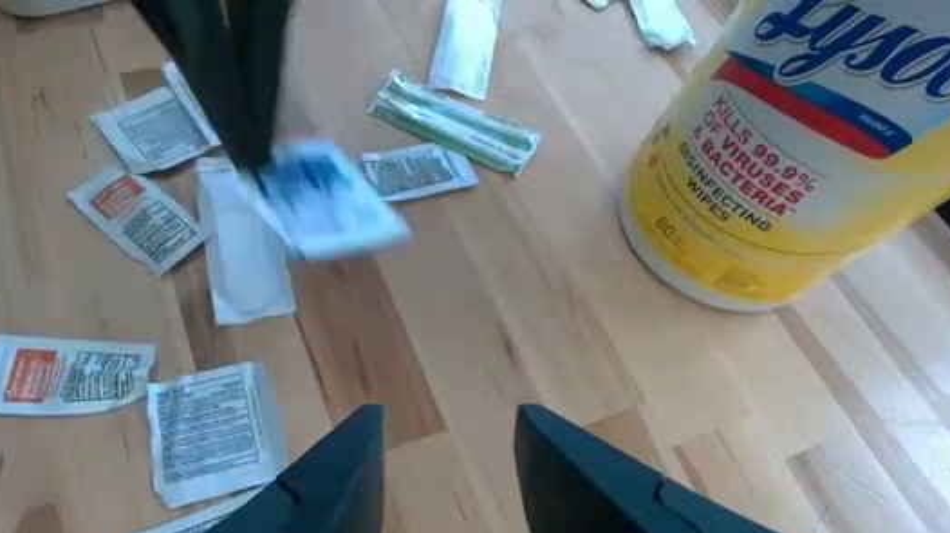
**Question:** Forward distance along the gripper's axis, fingertips to the wipes tub located at 799,136?
**Answer:** 113 millimeters forward.

**Question:** Looking at the image, how far left or right of the fingertips is the wipes tub located at 799,136?
**Answer:** It's 125 millimeters to the right.

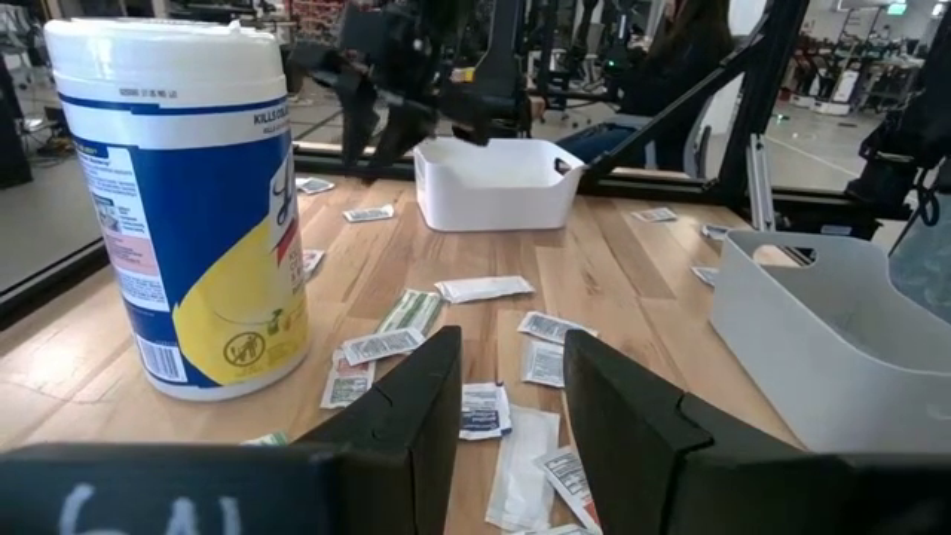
**Question:** Forward distance along the gripper's axis, fingertips to the tub located at 180,208?
**Answer:** 146 millimeters forward.

**Question:** Looking at the image, how far left or right of the fingertips is the tub located at 180,208?
**Answer:** It's 166 millimeters to the left.

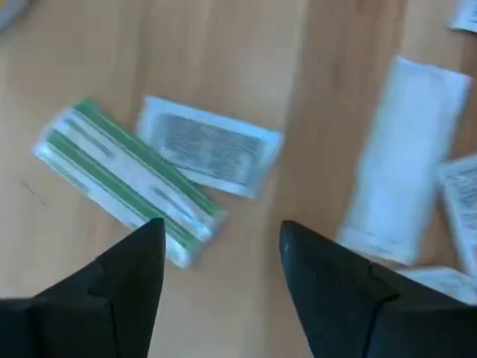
**Question:** Forward distance along the gripper's axis, fingertips to the green-striped packet located at 128,181?
**Answer:** 42 millimeters forward.

**Question:** Looking at the image, how far left or right of the fingertips is the green-striped packet located at 128,181?
**Answer:** It's 42 millimeters to the left.

